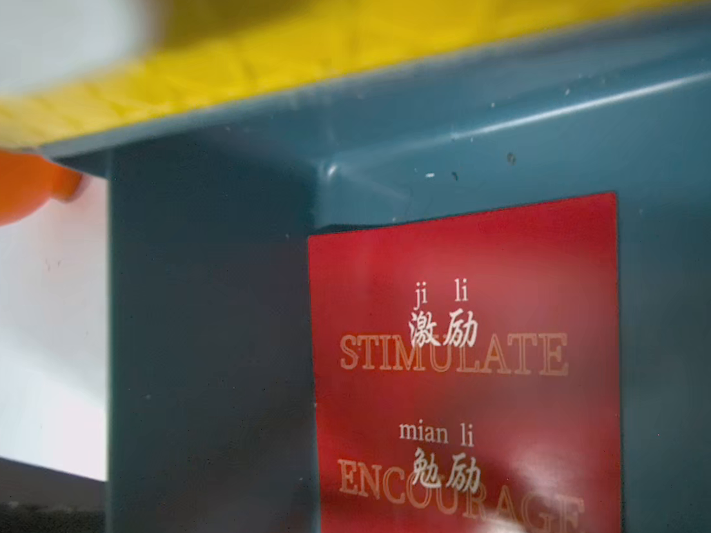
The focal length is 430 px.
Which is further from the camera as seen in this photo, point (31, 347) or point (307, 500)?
point (31, 347)

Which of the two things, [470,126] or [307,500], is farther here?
[307,500]

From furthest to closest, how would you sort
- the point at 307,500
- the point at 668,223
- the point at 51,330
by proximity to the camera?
the point at 51,330
the point at 307,500
the point at 668,223

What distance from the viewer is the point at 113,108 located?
7.7 cm

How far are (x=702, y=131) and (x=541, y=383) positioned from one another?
0.06 m

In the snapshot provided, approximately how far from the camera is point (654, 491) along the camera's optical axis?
78 millimetres

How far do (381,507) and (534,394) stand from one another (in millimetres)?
58

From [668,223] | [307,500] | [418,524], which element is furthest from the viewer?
[307,500]

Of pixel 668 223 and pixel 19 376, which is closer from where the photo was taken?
pixel 668 223

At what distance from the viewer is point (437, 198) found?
0.397ft

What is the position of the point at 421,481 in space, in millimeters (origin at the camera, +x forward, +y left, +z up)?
(115, -19, -56)

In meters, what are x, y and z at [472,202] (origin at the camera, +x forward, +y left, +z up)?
(0.114, -0.032, 0.016)

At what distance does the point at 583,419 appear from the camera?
8.9 cm

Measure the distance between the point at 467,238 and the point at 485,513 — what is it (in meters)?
0.07

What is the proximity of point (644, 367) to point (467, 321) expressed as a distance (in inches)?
1.72

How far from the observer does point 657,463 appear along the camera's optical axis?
0.08 metres

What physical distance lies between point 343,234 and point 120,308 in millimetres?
59

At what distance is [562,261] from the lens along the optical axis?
0.10 meters

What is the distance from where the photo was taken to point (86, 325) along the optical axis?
29.2 cm

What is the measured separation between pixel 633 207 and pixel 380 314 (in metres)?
0.07

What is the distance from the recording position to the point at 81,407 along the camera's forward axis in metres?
0.29

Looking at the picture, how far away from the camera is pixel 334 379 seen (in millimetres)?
139

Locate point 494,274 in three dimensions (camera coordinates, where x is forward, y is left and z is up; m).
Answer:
(0.106, -0.036, -0.002)
